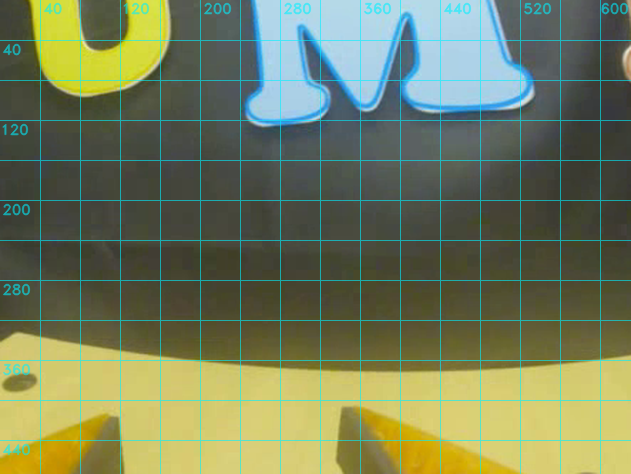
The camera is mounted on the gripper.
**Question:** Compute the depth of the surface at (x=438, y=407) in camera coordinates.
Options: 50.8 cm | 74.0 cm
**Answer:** 50.8 cm

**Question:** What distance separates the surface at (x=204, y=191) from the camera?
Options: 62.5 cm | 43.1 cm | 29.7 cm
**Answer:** 62.5 cm

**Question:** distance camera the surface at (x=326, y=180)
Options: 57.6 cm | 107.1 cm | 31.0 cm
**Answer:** 57.6 cm

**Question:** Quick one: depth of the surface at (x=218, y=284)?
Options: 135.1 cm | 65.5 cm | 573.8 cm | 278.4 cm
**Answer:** 65.5 cm

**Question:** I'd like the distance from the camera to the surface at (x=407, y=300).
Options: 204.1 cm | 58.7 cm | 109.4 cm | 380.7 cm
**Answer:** 58.7 cm

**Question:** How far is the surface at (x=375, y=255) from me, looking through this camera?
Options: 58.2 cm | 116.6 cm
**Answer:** 58.2 cm

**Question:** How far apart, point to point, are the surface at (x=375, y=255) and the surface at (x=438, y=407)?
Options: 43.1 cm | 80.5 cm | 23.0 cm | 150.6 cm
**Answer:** 23.0 cm

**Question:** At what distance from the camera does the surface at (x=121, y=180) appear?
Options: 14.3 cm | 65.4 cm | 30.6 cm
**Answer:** 65.4 cm

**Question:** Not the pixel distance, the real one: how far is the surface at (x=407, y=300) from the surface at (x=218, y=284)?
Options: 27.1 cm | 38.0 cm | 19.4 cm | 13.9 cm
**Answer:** 27.1 cm

